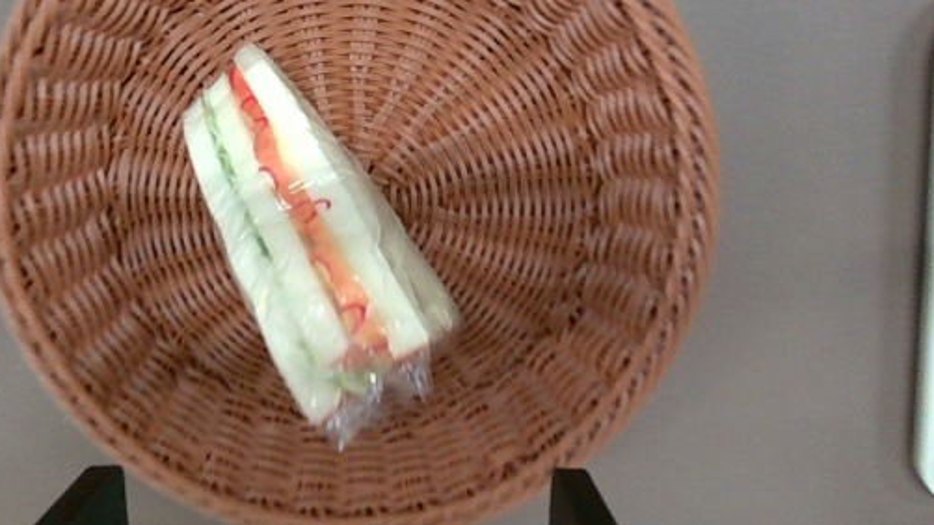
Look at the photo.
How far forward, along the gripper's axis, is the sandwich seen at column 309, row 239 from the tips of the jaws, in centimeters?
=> 8.7 centimeters
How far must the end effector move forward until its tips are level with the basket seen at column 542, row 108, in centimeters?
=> 16.7 centimeters
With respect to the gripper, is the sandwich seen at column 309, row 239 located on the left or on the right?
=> Left
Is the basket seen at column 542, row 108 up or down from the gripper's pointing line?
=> Up
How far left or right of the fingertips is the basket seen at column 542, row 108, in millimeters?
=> 76 millimeters to the right
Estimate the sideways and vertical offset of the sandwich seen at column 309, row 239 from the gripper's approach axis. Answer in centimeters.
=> 1.7 centimeters to the left / 4.2 centimeters up
